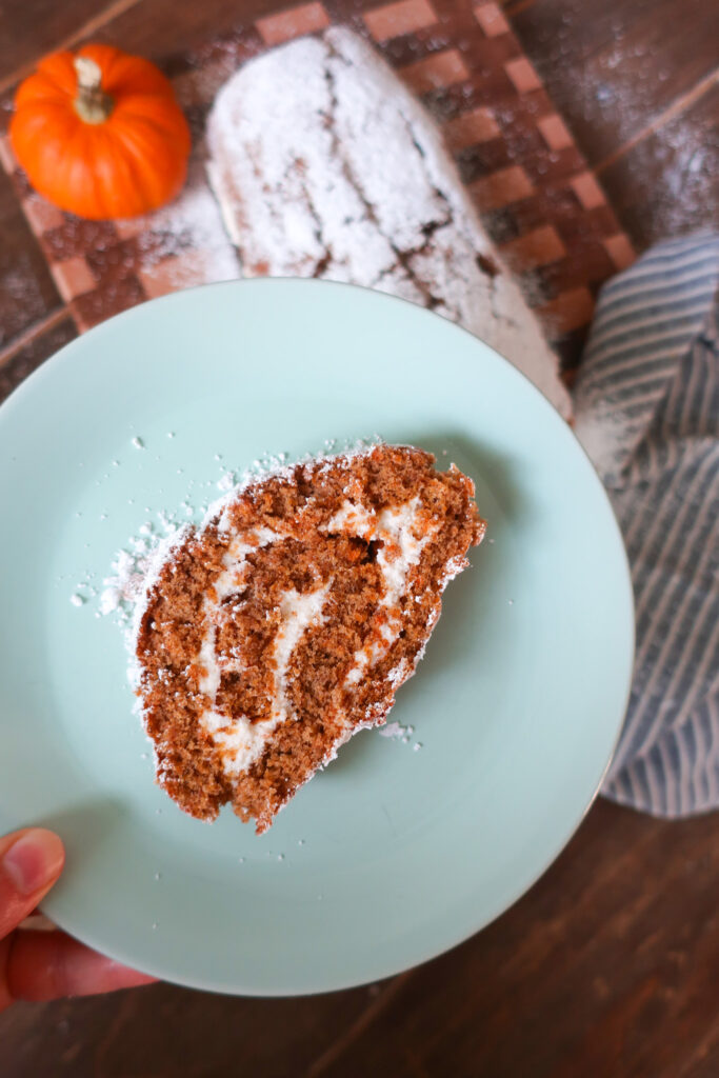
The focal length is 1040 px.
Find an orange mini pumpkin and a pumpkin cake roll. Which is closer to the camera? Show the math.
Orange mini pumpkin: pixel (100, 134), depth ≈ 39.5 cm
Pumpkin cake roll: pixel (294, 622), depth ≈ 33.6 cm
Comparison: 33.6 < 39.5
Answer: pumpkin cake roll
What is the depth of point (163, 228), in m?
0.424
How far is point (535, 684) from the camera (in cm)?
35.6
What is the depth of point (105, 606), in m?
0.351
